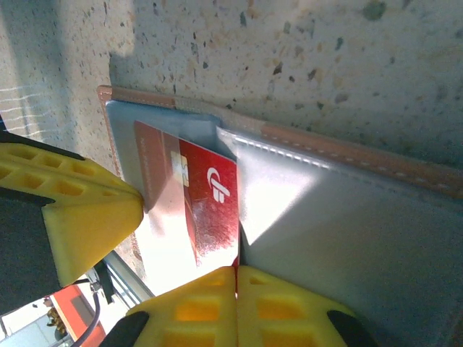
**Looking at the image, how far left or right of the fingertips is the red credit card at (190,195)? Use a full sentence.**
The off-center distance of the red credit card at (190,195) from the gripper centerline is 15 mm left.

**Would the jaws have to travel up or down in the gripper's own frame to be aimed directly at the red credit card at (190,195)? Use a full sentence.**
In the gripper's own frame, the vertical direction toward the red credit card at (190,195) is up.

